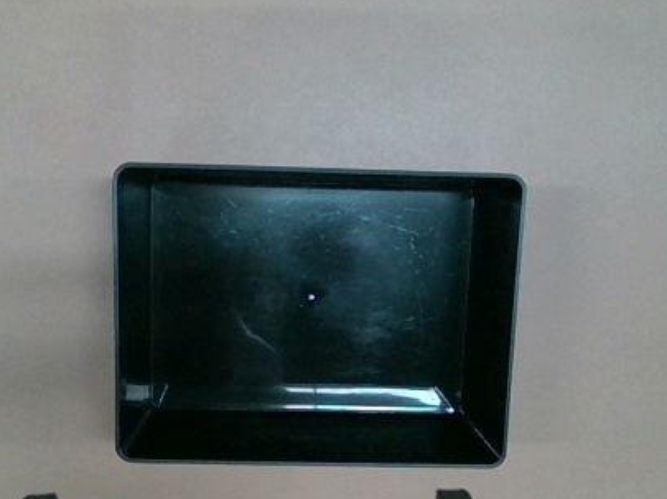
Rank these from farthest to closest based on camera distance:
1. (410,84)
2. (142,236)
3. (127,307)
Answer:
(410,84) > (142,236) > (127,307)

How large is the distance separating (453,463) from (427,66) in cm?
34.8

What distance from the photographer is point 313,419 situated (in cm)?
58.3

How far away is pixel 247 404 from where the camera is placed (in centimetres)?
60.0

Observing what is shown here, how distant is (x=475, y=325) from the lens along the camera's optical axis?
1.949 ft

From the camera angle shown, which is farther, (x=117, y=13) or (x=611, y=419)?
(x=611, y=419)

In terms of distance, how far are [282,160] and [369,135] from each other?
0.084 meters

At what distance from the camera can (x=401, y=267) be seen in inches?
23.78

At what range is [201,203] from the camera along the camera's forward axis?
581 mm

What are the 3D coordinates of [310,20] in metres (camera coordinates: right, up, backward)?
(-0.022, 0.206, -0.580)

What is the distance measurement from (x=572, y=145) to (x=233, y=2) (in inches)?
13.31

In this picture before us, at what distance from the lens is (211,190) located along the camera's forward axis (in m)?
0.580

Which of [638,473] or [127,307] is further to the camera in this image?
[638,473]

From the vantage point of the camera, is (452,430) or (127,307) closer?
(127,307)

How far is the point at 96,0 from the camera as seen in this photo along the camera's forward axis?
22.12 inches

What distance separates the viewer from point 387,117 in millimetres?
595

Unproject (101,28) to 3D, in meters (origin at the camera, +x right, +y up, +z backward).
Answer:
(-0.209, 0.198, -0.564)

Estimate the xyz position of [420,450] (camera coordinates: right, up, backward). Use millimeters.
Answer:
(73, -169, -536)

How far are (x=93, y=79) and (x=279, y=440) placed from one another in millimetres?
362

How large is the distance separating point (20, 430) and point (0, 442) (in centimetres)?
2.3

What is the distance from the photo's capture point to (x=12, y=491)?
595 mm

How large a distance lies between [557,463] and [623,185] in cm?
27.8

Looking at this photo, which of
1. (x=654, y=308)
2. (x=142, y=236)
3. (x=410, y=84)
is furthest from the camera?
(x=654, y=308)
